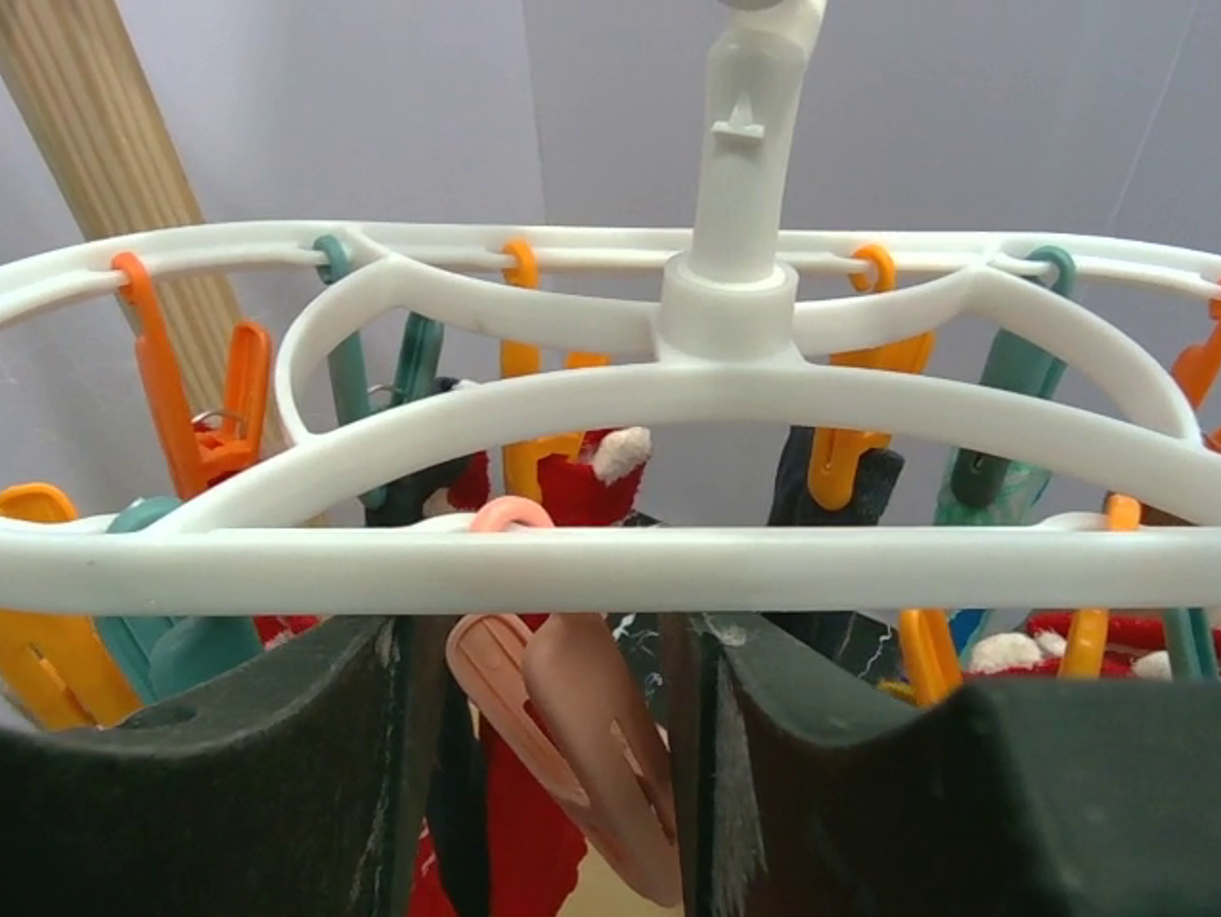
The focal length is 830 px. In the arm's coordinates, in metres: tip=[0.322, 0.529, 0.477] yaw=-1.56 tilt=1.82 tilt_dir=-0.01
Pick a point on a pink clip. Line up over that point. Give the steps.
Pink clip: at (546, 680)
Going straight down, the gripper lands at: (552, 566)
Gap right in the image: about 0.000 m
Gap up in the image: about -0.025 m
Image right, in the arm's axes = (cos(yaw), sin(yaw)) = (cos(-1.56), sin(-1.56)) = (0.011, -1.000)
Image up, in the arm's axes = (-sin(yaw), cos(yaw)) = (1.000, 0.011)
Move = gap right * image right + gap up * image up = 0.000 * (0.011, -1.000) + (-0.025) * (1.000, 0.011) = (-0.025, 0.000) m
Target = tip + move = (0.322, 0.529) + (-0.025, 0.000) = (0.297, 0.529) m
Length of the move = sqrt((-0.025)^2 + 0.000^2) = 0.025 m
Lined up before the move (within 0.02 m)? 0.025 >= 0.02, so no
